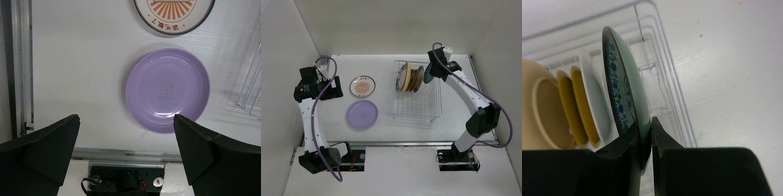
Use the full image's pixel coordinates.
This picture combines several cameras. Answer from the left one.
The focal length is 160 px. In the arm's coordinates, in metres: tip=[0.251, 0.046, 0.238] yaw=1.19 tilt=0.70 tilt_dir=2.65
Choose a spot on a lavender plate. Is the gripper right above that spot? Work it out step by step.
Lavender plate: at (167, 90)
Spot straight below the gripper: (119, 88)
Error right in the image ~ 0.114 m
Error up in the image ~ -0.007 m
Image right, in the arm's axes = (cos(yaw), sin(yaw)) = (cos(1.19), sin(1.19)) = (0.372, 0.928)
Image up, in the arm's axes = (-sin(yaw), cos(yaw)) = (-0.928, 0.372)
Move = error right * image right + error up * image up = 0.114 * (0.372, 0.928) + (-0.007) * (-0.928, 0.372) = (0.049, 0.103) m
New position = tip + move = (0.251, 0.046) + (0.049, 0.103) = (0.300, 0.149) m
Distance to move = sqrt(0.049**2 + 0.103**2) = 0.114 m
Lined up (within 0.02 m)? 0.114 >= 0.02, so no
